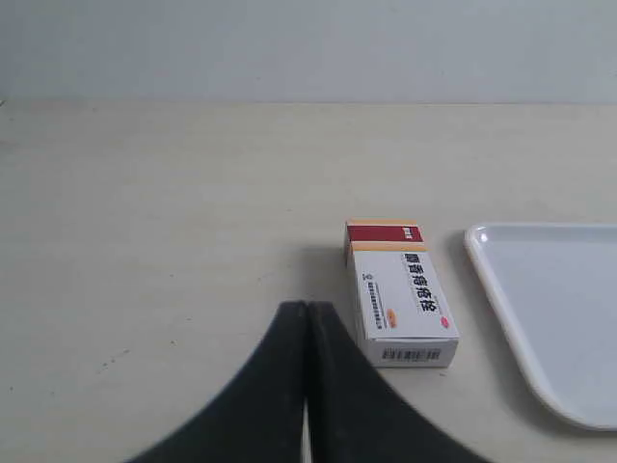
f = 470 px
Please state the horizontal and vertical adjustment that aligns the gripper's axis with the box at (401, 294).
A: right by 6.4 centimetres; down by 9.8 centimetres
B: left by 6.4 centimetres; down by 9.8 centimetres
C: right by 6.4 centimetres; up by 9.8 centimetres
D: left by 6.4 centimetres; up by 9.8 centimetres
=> A
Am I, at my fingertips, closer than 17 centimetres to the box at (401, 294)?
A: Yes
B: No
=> B
